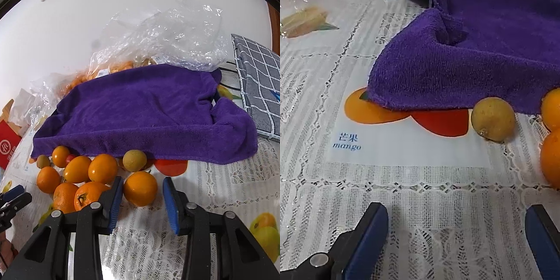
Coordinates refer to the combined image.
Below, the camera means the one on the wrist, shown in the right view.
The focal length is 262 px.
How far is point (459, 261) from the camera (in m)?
0.111
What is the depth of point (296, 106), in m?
0.154
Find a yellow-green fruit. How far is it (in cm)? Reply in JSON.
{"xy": [491, 118], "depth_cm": 15.2}
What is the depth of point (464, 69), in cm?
16.4
